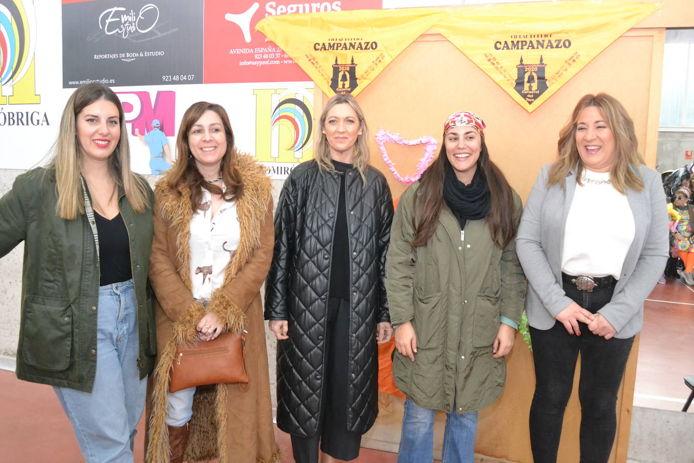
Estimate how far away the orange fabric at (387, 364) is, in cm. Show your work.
Edges: (392, 337), (402, 398)
Actual size ≈ 36.1 cm
Size in pixels = √((402 - 392)² + (398 - 337)²) = 62 px
Focal length ≈ 490 px
Distance = focal length · actual size / size in pixels = 490 · 36.1 / 62 = 285.3 cm
